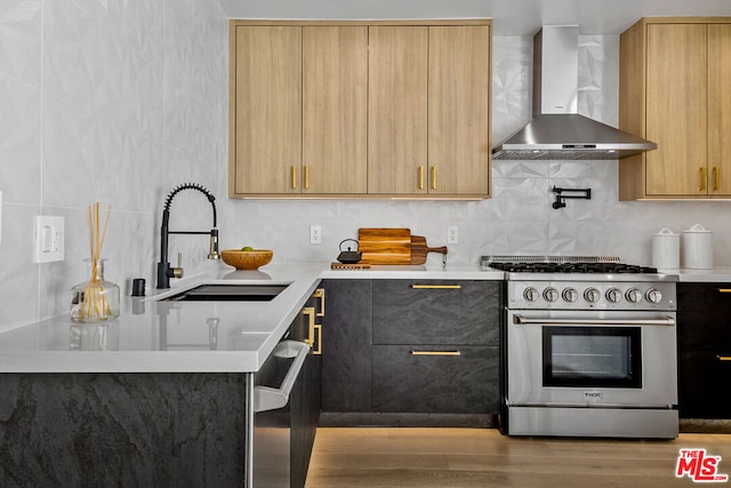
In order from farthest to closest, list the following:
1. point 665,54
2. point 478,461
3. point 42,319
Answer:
point 665,54
point 478,461
point 42,319

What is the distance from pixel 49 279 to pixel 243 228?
2.26 m

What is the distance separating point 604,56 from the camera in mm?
3699

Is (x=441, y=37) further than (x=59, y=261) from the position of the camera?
Yes

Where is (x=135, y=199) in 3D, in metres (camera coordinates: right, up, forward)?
(-0.80, 0.16, 2.07)

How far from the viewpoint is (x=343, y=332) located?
3.10 metres

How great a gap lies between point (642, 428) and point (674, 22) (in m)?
2.28

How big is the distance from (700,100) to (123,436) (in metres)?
3.51

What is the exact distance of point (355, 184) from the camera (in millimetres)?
3477

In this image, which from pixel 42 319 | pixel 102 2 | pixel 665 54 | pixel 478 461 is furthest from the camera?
pixel 665 54

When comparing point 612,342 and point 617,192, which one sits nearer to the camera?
point 612,342

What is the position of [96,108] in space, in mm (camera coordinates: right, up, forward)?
(-792, 400, 1743)

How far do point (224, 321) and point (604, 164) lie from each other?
3.07m

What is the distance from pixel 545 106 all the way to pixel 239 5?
1.87 m

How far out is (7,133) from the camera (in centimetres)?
132

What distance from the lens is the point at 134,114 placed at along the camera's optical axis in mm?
2029

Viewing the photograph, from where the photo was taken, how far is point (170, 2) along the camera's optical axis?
2.42 m

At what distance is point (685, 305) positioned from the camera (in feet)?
10.00

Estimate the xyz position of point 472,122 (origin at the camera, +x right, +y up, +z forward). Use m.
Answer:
(0.63, 0.71, 3.47)

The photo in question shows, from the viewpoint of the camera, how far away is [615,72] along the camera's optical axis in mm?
3699

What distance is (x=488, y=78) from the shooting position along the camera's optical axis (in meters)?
3.47

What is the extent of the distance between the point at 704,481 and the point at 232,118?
3.00 meters

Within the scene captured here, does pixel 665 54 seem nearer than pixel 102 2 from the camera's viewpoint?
No
